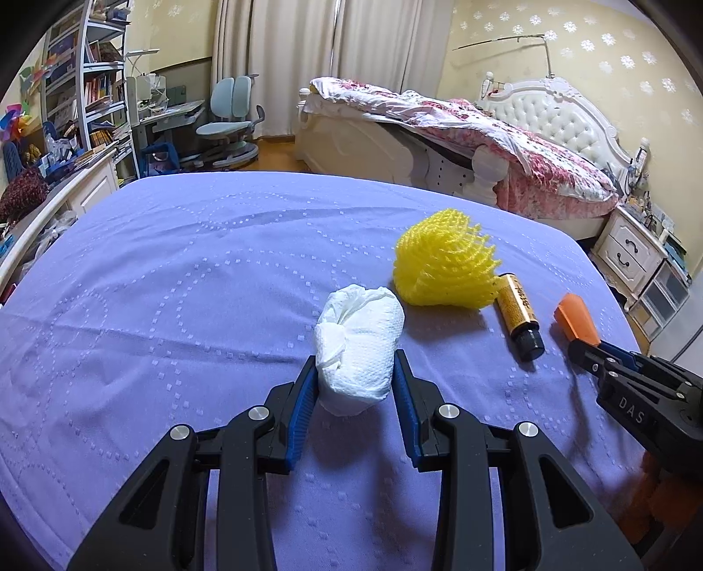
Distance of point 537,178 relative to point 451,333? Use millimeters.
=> 695 mm
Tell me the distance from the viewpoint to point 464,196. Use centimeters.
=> 59.9 cm
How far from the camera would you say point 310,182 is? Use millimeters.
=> 313 mm
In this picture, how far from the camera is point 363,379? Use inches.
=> 3.9 in
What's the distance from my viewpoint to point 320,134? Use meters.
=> 1.511 m
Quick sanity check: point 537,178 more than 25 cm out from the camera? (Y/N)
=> Y
